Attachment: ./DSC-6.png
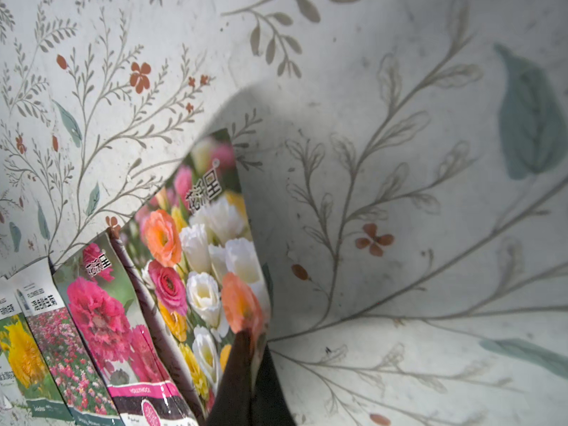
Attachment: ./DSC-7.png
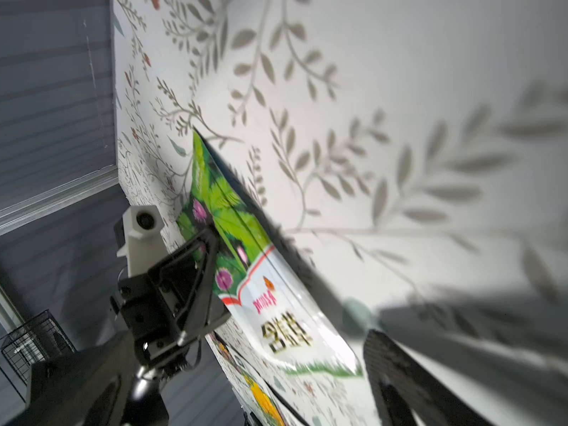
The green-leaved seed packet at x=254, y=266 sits 0.144m from the camera.
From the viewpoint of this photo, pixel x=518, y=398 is 0.072m away.
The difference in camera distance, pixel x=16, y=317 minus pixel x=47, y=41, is 0.328m.
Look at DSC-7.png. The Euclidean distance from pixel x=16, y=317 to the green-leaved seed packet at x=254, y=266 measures 0.780m.
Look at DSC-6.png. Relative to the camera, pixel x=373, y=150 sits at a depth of 0.088m.
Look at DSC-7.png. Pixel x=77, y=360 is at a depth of 0.182m.
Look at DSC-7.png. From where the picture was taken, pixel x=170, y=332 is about 0.182m away.
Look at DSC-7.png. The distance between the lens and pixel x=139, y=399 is 0.223m.
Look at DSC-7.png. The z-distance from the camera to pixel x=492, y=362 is 0.072m.
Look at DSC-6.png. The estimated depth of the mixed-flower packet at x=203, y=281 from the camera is 0.117m.
